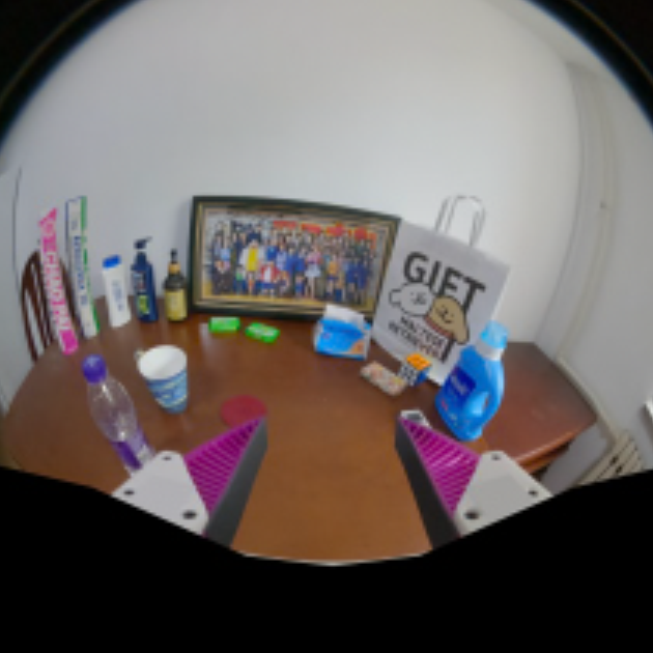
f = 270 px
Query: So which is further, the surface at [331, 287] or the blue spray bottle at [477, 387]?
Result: The surface at [331, 287] lies farther out.
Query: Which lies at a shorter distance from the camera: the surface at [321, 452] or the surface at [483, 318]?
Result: The surface at [321, 452] is nearer the lens.
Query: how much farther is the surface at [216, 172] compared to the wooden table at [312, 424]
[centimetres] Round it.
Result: My estimate is 16 cm.
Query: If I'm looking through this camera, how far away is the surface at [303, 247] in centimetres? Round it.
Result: 75 cm.
